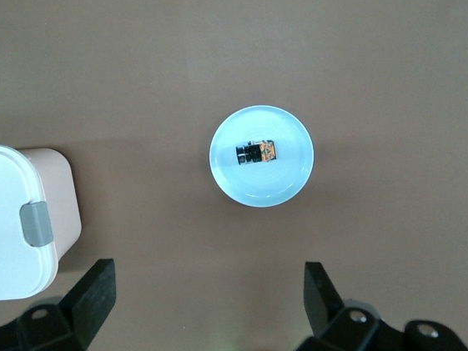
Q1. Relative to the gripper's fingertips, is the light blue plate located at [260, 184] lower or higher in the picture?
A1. higher

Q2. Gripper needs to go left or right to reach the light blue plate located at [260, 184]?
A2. right

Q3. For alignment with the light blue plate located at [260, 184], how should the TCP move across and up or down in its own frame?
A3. 64 millimeters right / 51 millimeters down

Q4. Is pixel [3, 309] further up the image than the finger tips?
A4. no

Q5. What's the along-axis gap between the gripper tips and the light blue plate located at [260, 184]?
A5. around 432 millimeters

